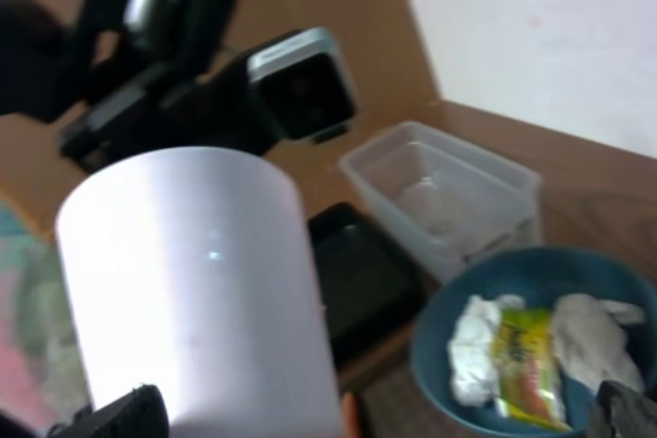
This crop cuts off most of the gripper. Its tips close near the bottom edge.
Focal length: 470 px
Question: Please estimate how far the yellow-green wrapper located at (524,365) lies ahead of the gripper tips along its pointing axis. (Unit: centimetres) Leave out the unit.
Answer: 24.6

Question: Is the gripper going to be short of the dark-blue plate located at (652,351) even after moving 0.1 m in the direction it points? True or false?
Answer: true

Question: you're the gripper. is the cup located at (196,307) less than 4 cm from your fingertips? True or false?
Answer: false

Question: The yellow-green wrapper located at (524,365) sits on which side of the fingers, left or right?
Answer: right

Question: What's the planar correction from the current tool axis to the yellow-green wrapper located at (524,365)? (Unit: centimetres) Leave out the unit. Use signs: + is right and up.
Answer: (12.9, -17.7)

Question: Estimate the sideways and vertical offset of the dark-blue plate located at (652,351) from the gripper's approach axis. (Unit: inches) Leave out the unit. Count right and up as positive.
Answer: (8.1, -5.2)

